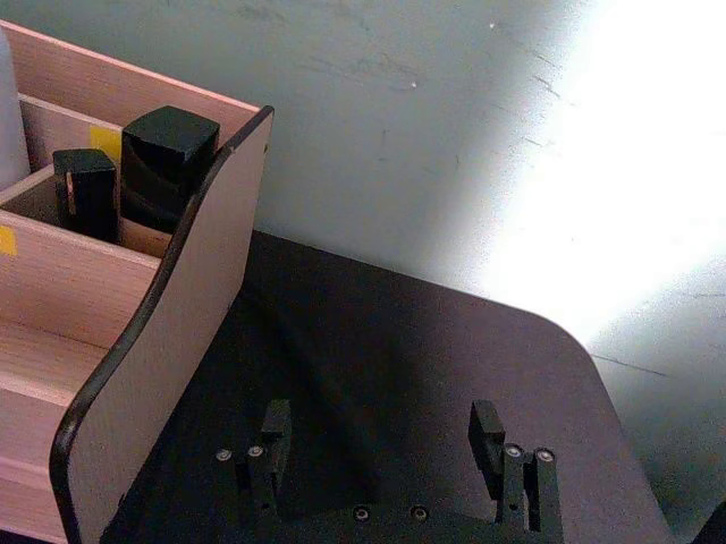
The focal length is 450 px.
What is the direct line distance between the point at (x=154, y=525) and the point at (x=19, y=482) (inches)? Digits only.
=> 2.3
Based on this photo, what's the distance between the point at (x=48, y=399) and the point at (x=499, y=130) (inches)? Digits only.
=> 12.5
Between the point at (x=154, y=525) and the point at (x=136, y=150), which is at greater depth?
=> point at (x=154, y=525)
What's the length of the vector from the point at (x=136, y=150) to the point at (x=415, y=145) (inches)? Digits only.
=> 8.9
Checking: how far is the point at (x=499, y=130) from my camera right now (inches)? Digits only.
=> 13.2
Does the gap between the lens and the point at (x=48, y=399) exceed 4 inches?
=> yes
Between the point at (x=19, y=482) and the point at (x=415, y=145), what's closest to the camera?
=> point at (x=19, y=482)
